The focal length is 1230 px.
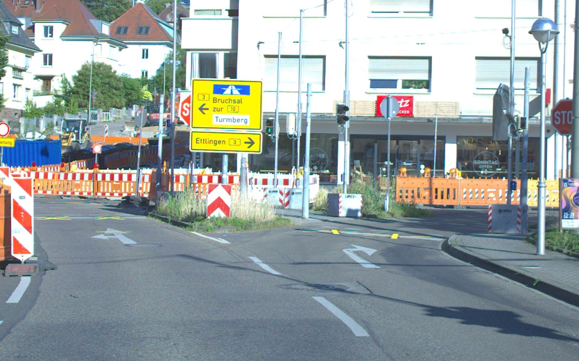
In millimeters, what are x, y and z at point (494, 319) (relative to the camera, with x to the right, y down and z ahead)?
(2020, 1364, 12153)

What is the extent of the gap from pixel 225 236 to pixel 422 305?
11.8 m

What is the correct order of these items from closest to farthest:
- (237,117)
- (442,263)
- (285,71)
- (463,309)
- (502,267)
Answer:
(463,309)
(502,267)
(442,263)
(237,117)
(285,71)

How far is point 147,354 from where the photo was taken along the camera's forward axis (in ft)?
31.8

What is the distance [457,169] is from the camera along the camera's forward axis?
4842cm

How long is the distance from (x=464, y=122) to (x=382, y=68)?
169 inches

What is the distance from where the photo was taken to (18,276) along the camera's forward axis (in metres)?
15.9

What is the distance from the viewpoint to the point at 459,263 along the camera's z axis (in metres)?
19.5

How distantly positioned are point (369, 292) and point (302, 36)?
35464 mm

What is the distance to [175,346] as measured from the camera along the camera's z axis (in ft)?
33.3

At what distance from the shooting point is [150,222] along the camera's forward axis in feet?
96.1

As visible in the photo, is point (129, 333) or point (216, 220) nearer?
point (129, 333)

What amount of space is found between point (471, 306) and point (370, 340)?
9.51 feet

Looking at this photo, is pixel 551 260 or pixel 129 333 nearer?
pixel 129 333

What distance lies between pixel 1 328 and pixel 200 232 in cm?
1466

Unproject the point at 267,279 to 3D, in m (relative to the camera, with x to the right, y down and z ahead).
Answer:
(-0.29, 1.28, 15.96)

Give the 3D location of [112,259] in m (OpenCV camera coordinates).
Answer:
(-2.72, 1.21, 18.84)

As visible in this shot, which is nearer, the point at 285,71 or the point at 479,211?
the point at 479,211

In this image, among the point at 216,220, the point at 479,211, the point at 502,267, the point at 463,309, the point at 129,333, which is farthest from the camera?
the point at 479,211

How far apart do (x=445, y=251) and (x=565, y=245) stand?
214 centimetres

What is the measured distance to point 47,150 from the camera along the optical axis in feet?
190

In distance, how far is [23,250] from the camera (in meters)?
16.4

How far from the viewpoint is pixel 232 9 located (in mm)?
50750
